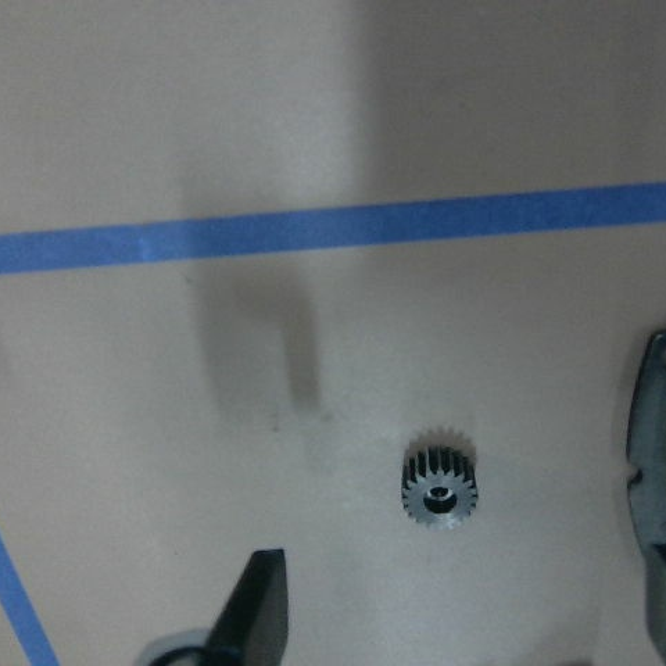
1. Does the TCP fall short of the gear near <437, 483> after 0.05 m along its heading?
Nope
